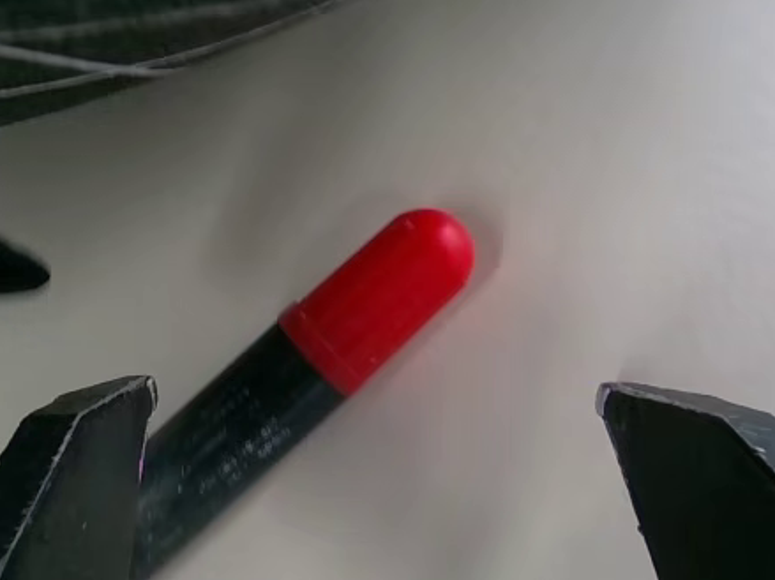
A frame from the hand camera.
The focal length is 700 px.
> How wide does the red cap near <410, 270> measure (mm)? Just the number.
16
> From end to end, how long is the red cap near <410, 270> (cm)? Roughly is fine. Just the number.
3
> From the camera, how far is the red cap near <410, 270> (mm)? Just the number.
115
